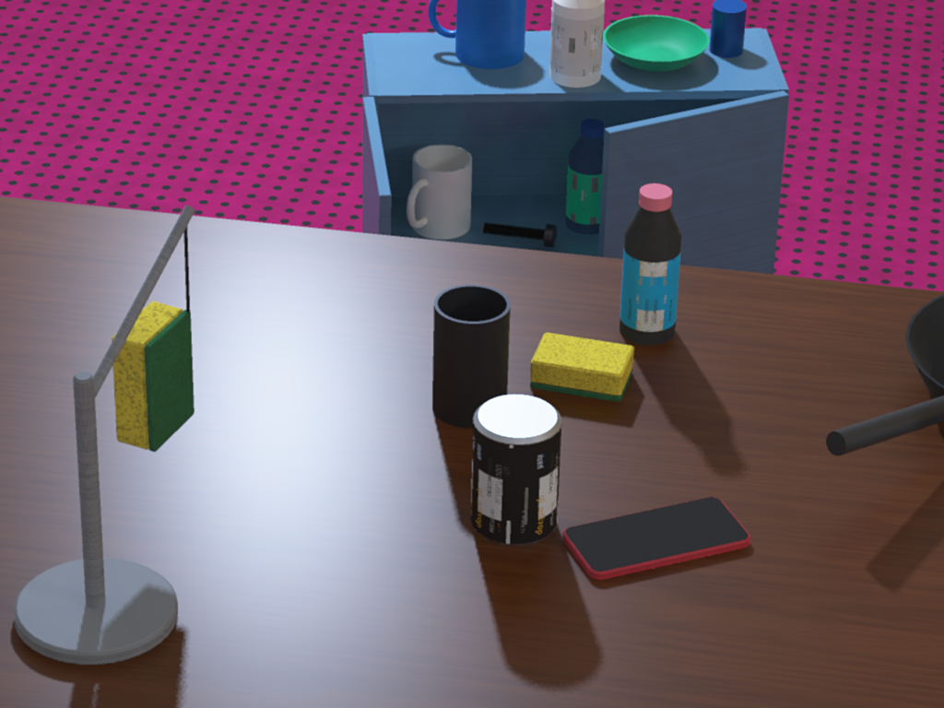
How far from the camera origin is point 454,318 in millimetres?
2675

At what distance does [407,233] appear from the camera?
3871 mm

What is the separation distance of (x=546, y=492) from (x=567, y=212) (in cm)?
143.0

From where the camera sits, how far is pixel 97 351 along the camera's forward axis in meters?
2.76

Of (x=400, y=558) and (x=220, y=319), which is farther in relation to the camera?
(x=220, y=319)

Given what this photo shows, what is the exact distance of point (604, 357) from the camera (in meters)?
2.72

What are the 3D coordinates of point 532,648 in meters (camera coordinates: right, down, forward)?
(0.049, 0.237, 2.390)

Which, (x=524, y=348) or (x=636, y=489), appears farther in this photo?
(x=524, y=348)

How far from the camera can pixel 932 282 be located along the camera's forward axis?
4.78m

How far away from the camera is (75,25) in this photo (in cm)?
551.6

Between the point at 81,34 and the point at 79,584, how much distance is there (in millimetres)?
3180

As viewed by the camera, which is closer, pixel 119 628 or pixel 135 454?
pixel 119 628

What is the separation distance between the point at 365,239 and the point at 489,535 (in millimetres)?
533

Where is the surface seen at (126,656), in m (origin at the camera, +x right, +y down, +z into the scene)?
(-0.275, 0.241, 2.360)

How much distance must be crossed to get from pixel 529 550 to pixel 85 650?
15.48 inches

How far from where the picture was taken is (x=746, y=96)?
371.7 centimetres

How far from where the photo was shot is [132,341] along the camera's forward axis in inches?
94.35
